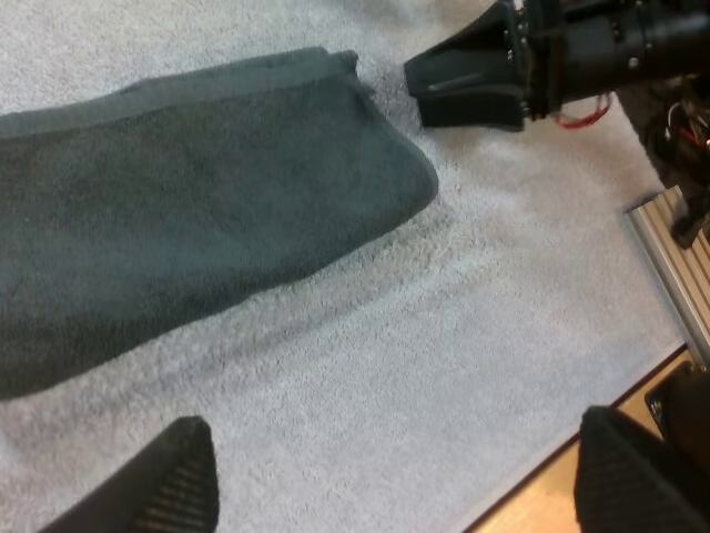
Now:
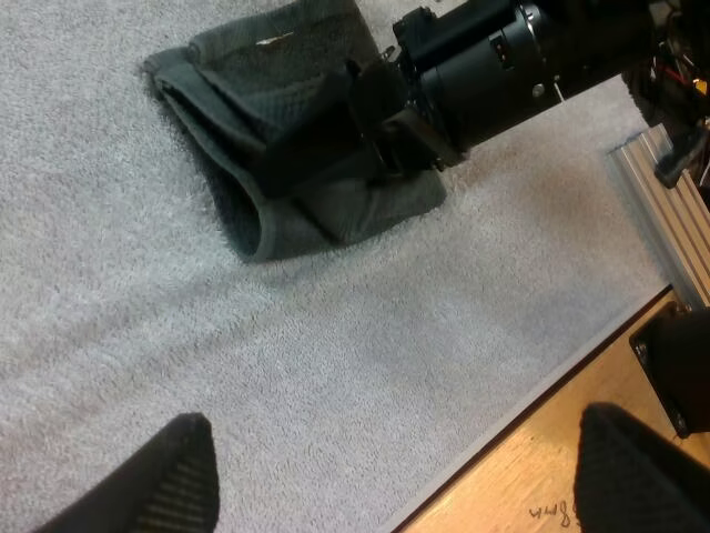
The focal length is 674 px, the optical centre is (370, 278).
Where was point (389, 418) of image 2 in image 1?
[407, 466]
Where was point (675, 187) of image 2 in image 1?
[690, 247]
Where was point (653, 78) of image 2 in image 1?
[668, 137]
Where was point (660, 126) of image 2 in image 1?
[676, 187]
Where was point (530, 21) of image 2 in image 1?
moved
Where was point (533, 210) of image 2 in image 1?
[551, 265]
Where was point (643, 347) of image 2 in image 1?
[658, 405]
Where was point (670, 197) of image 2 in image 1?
[685, 257]
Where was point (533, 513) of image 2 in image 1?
out of view
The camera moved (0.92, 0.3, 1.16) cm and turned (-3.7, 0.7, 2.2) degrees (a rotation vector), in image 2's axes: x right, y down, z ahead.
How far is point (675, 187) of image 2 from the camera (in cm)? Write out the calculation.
Match in image 1: (690, 247)
Lens distortion: small
With the camera's turn undone = (690, 247) rotated by (3.7, -0.7, -2.2) degrees = (679, 191)
Shift in x = 679 - 675 = 4 px, too small to triangulate
Estimated depth ≈ 60.8 cm
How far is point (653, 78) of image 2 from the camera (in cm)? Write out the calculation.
Match in image 1: (668, 137)
Lens distortion: small
With the camera's turn undone = (668, 137) rotated by (3.7, -0.7, -2.2) degrees = (656, 80)
Shift in x = 656 - 653 = 3 px, too small to triangulate
Estimated depth ≈ 115.7 cm
